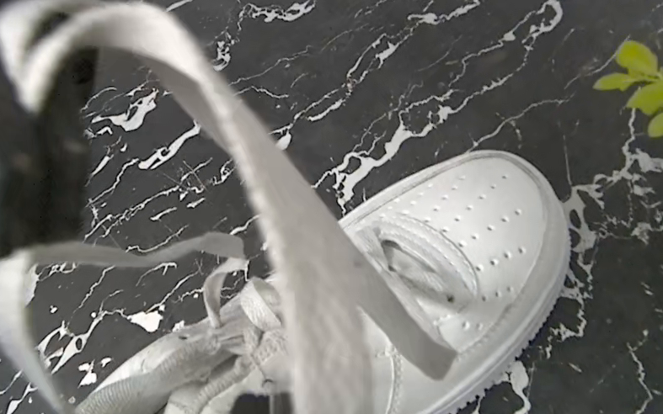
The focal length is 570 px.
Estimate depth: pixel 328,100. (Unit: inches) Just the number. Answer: 15.3
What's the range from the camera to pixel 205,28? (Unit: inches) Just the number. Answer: 18.2
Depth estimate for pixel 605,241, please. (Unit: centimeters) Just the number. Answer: 30.4
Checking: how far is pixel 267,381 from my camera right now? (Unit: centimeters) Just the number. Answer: 20.7
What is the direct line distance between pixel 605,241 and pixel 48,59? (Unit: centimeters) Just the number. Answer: 29.3
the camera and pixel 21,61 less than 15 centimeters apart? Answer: yes
